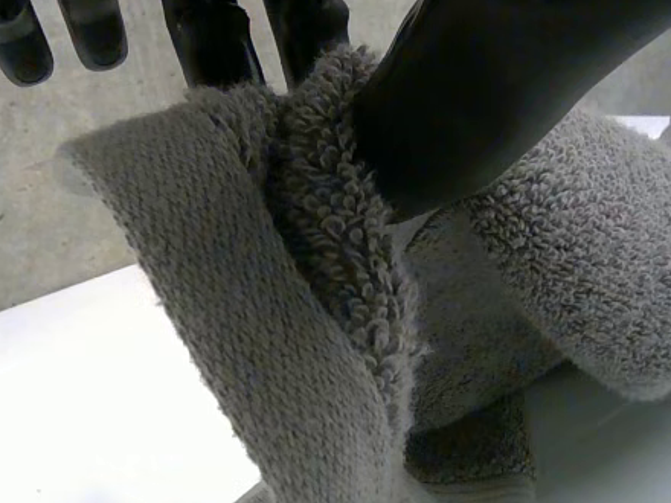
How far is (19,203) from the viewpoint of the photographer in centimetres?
62.8

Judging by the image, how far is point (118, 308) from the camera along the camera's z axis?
58.4 centimetres

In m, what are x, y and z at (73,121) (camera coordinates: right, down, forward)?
(-0.292, -0.146, 0.642)

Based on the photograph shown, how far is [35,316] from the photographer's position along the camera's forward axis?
605 millimetres

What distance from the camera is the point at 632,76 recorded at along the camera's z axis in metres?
1.14

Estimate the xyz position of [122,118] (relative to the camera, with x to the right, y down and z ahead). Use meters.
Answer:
(-0.245, -0.154, 0.669)

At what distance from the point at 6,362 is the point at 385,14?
64.5 centimetres

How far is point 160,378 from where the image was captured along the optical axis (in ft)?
1.45

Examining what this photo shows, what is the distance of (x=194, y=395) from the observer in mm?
414

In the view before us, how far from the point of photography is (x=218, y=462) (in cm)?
34.6

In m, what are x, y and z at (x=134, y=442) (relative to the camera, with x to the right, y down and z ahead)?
(-0.128, 0.122, 0.373)

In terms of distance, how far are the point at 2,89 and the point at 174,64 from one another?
192 millimetres

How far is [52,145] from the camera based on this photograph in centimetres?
63.5

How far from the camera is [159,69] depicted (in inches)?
26.82
